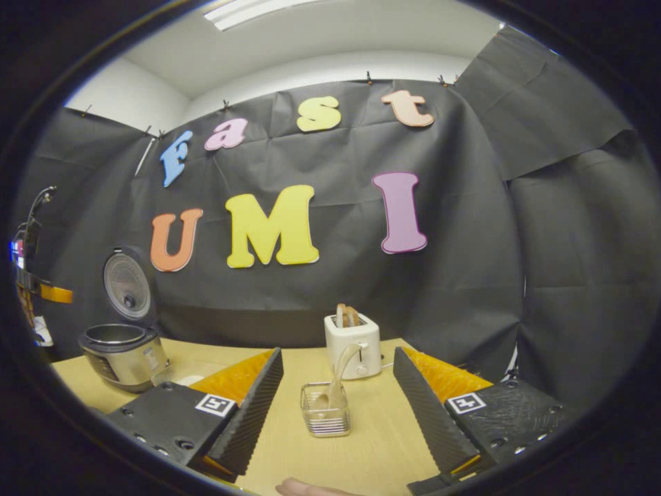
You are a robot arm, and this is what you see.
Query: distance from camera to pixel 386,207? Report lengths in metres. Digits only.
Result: 0.741
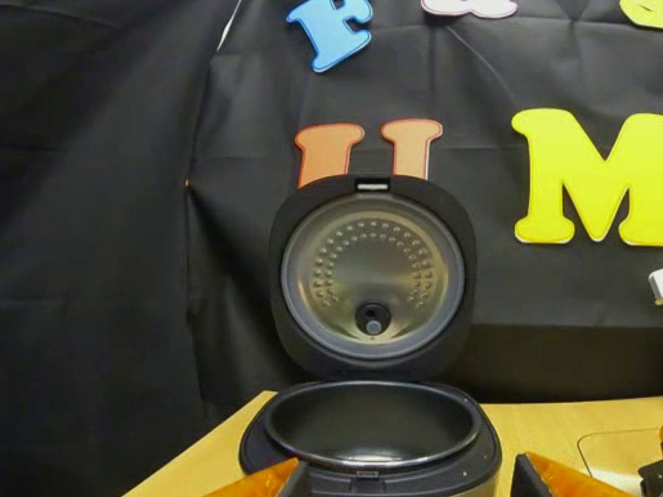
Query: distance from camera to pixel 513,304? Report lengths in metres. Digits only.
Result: 0.656
